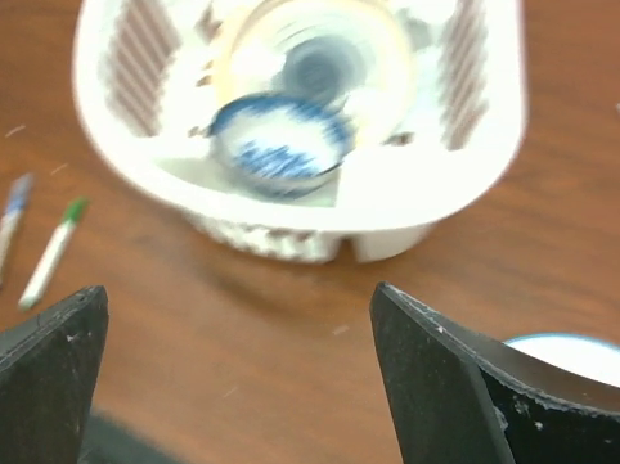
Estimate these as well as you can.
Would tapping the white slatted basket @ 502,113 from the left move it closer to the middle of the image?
no

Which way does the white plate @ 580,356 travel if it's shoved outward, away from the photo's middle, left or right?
right

